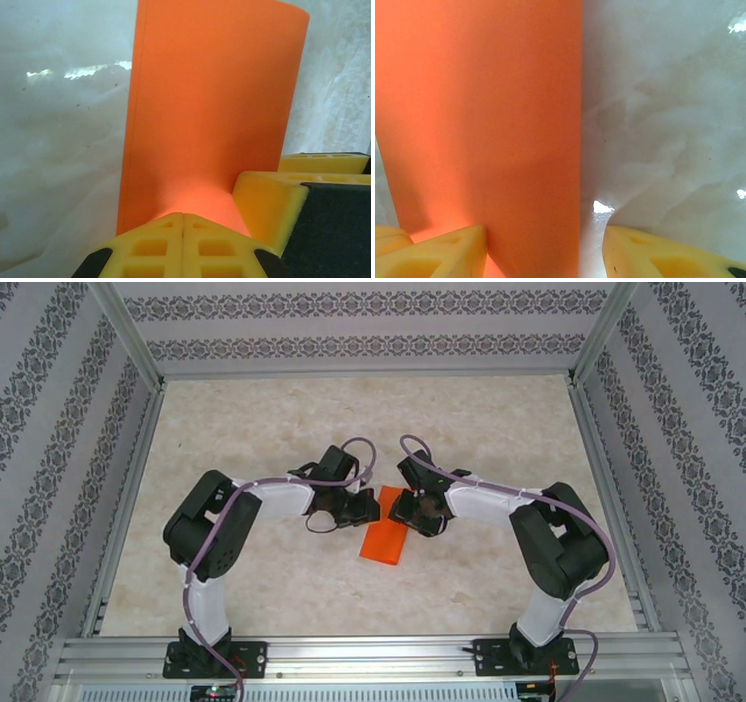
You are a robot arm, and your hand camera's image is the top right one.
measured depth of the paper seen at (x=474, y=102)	8.7 cm
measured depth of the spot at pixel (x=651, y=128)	7.8 cm
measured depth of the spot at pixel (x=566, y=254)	9.8 cm
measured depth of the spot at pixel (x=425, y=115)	9.6 cm
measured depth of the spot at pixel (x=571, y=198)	9.0 cm
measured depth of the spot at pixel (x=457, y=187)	10.2 cm
